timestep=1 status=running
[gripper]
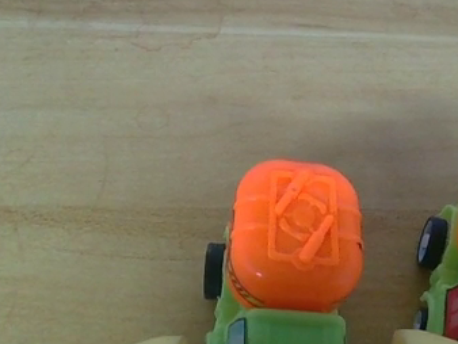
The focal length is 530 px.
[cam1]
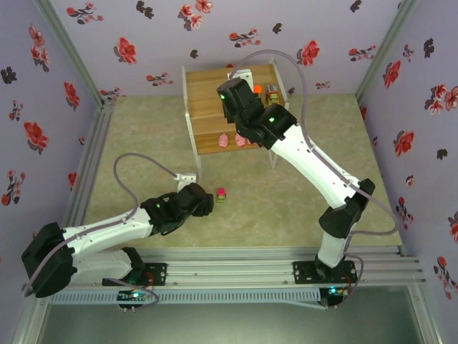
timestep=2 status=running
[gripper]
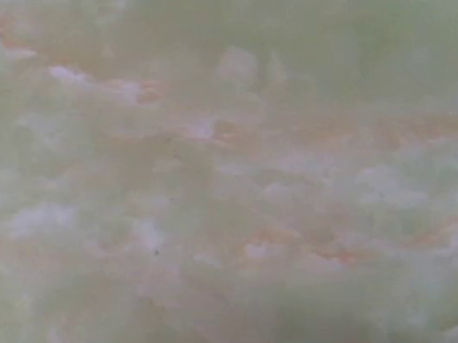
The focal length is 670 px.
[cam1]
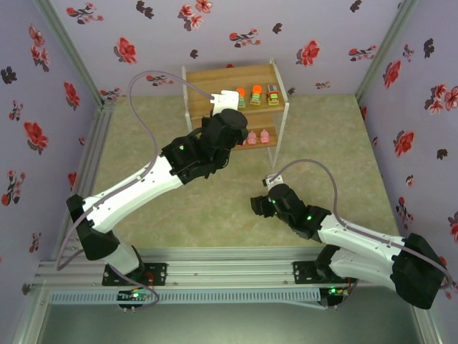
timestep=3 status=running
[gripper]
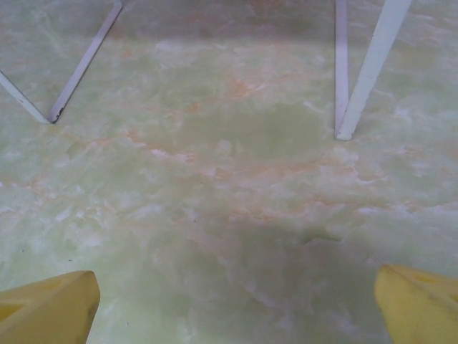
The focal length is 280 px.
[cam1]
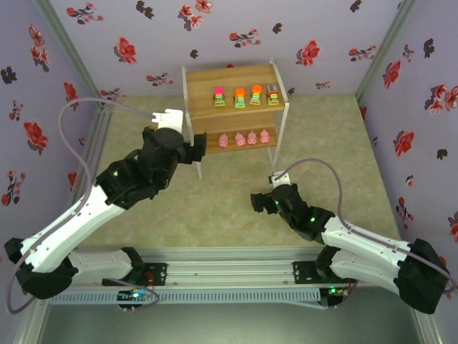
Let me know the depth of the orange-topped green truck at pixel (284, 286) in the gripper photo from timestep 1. 93 mm.
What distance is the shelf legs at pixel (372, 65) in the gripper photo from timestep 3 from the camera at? 163 mm.
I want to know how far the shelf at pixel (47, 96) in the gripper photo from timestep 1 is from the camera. 162 mm.
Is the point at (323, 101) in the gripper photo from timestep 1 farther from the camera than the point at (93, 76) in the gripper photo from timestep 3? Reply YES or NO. NO.
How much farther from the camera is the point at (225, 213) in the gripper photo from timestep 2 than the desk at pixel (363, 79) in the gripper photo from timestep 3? 30 mm.
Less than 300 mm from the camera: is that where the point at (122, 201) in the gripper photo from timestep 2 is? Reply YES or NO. YES.
